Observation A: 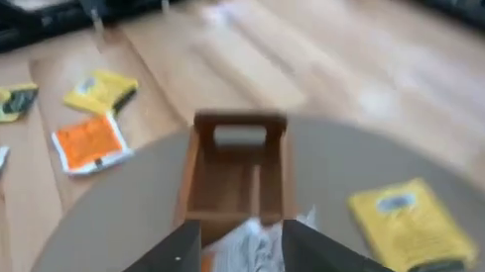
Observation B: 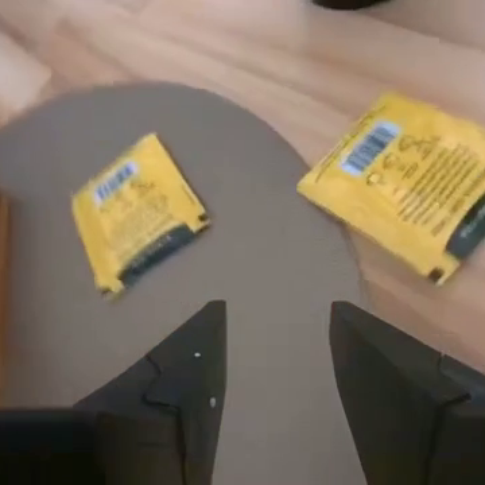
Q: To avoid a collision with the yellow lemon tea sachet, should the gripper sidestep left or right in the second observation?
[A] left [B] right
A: A
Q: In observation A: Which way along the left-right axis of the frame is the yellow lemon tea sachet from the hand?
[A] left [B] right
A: A
